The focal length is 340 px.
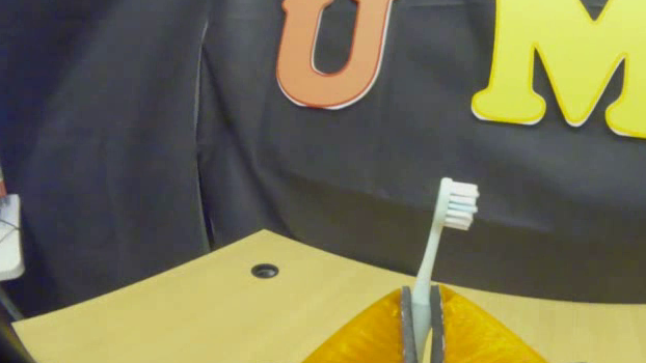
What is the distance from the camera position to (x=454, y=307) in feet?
0.390

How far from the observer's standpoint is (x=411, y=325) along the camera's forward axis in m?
0.112

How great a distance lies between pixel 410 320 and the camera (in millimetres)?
115

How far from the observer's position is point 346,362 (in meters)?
0.090

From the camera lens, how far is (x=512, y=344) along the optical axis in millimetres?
84
